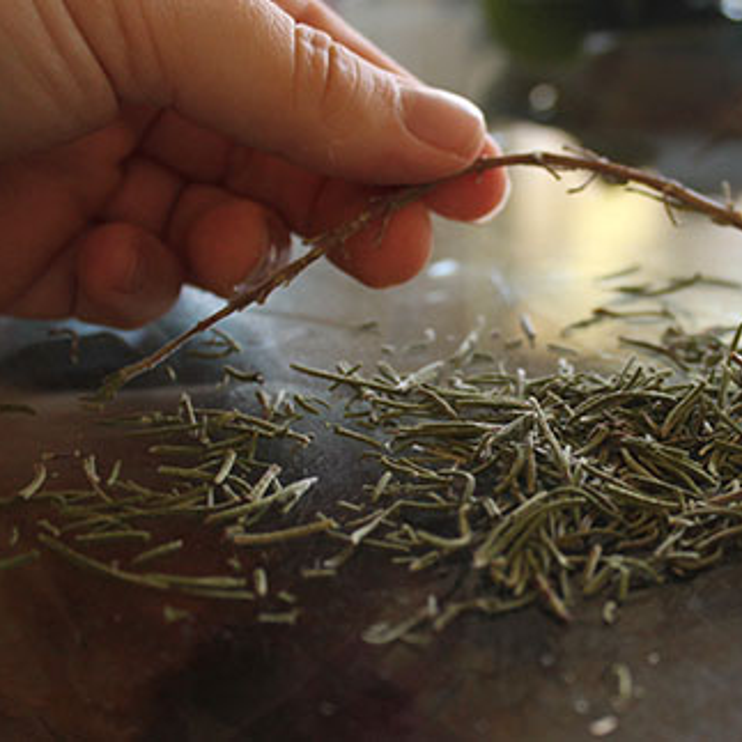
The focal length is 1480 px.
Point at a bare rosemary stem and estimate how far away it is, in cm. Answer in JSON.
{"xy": [412, 194], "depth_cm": 27.8}
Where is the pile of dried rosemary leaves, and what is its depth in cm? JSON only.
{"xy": [524, 469], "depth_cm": 23.4}
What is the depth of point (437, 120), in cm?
27.0
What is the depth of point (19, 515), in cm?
23.3
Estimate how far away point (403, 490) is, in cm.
23.6
